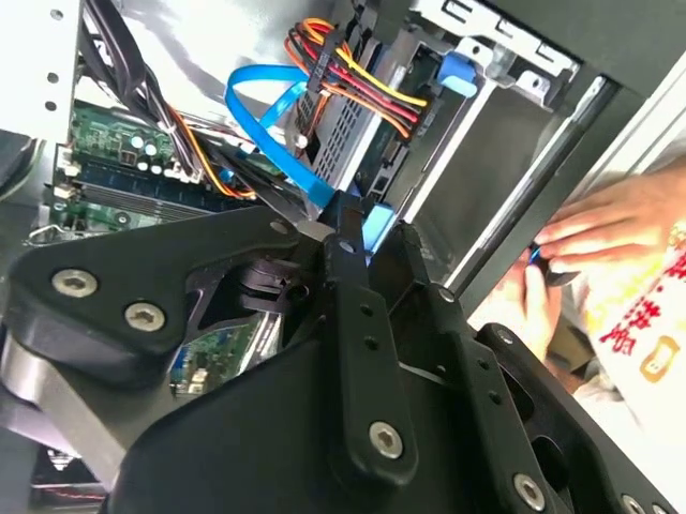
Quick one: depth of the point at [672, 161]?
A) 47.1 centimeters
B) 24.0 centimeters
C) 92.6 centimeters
A) 47.1 centimeters
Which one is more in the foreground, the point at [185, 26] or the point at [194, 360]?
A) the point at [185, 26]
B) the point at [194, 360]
A) the point at [185, 26]
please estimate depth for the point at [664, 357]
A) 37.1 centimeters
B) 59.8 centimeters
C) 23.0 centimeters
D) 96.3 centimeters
B) 59.8 centimeters
